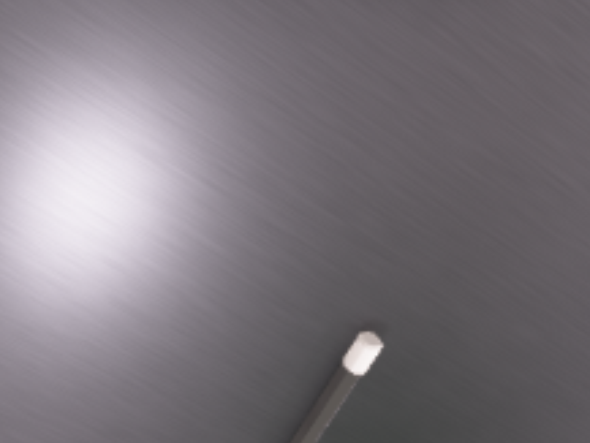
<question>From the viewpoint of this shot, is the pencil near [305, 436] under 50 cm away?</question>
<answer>Yes</answer>
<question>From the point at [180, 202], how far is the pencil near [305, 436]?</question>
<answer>10.5 cm</answer>
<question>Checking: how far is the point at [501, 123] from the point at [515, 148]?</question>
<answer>0.9 cm</answer>
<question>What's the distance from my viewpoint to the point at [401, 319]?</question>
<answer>29.4 cm</answer>
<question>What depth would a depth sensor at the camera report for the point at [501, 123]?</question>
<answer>25.1 cm</answer>
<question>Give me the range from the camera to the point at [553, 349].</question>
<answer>29.7 cm</answer>
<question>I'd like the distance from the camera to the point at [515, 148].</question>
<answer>25.5 cm</answer>
